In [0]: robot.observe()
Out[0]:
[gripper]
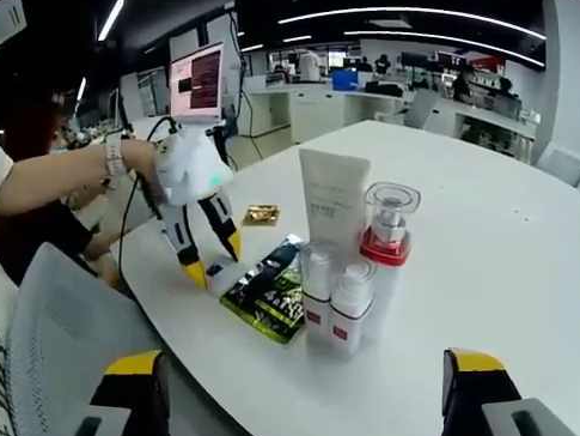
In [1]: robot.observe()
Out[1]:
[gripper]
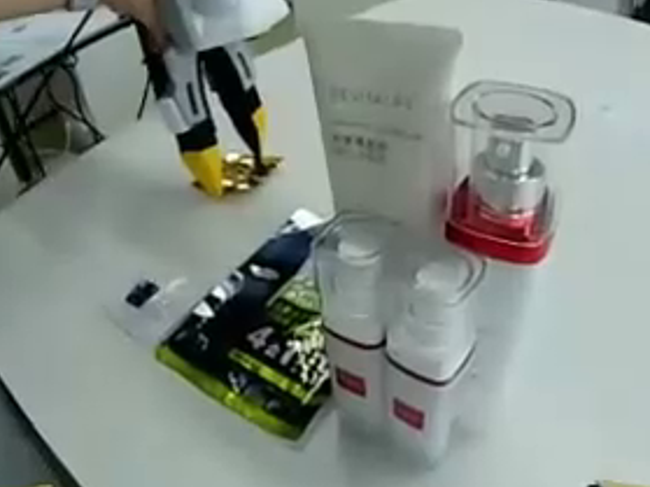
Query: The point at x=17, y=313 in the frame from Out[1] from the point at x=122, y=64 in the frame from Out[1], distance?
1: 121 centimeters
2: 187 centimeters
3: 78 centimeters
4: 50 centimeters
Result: 2
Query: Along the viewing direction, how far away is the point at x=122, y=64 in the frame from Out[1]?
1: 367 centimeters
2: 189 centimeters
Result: 2
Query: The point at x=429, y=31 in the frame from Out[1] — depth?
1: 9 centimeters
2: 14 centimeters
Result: 2
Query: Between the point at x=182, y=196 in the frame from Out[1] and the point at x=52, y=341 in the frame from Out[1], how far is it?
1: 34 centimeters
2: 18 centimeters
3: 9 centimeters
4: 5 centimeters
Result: 2
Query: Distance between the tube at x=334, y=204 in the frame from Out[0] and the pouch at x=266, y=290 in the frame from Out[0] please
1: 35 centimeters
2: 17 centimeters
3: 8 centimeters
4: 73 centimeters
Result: 2
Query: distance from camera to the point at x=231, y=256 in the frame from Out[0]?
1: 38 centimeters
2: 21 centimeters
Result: 1
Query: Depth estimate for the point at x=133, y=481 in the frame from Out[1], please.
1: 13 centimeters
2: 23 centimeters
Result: 2
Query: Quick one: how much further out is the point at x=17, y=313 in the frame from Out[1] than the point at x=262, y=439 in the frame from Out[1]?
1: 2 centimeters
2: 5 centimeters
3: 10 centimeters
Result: 3
